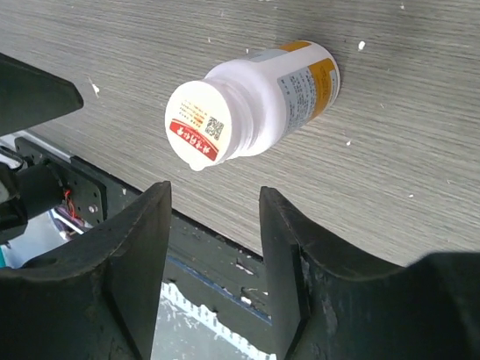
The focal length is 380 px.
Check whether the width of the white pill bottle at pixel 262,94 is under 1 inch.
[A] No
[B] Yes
A

